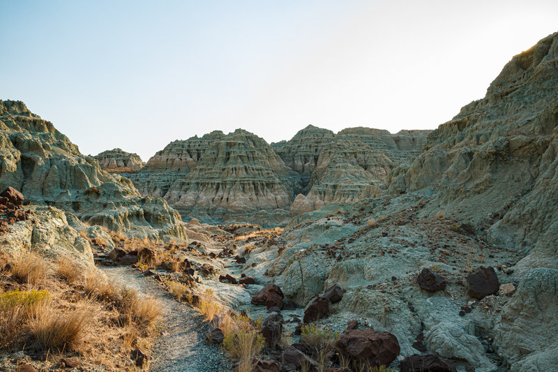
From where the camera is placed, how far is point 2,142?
24688 mm

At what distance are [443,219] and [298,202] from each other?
6376 centimetres

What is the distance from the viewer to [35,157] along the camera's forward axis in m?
26.0

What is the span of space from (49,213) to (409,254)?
40.1 feet

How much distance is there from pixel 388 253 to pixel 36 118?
39.1 meters

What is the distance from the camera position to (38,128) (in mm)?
33312

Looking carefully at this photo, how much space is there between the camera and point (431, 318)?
6781 mm

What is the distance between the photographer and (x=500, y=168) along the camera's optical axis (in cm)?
1243

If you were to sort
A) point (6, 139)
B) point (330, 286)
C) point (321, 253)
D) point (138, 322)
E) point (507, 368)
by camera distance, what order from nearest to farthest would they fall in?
point (507, 368) < point (138, 322) < point (330, 286) < point (321, 253) < point (6, 139)

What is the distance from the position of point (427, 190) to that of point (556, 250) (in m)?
10.8

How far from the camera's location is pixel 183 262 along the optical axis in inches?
540

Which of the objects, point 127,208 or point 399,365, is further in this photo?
point 127,208

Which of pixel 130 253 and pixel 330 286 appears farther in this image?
pixel 130 253

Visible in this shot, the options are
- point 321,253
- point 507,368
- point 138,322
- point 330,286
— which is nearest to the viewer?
point 507,368

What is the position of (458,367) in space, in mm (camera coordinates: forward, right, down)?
(5477, 3213, 3245)

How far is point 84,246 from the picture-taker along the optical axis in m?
10.3

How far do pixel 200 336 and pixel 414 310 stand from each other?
195 inches

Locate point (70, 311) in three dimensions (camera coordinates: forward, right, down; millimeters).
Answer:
(5371, -3666, 2203)

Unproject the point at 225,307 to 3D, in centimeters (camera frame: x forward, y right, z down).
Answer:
(923, -161, 366)

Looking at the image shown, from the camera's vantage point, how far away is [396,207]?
17859 millimetres

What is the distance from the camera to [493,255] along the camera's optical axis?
8914 millimetres

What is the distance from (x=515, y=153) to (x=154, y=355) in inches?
551

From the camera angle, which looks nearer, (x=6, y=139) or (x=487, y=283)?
(x=487, y=283)
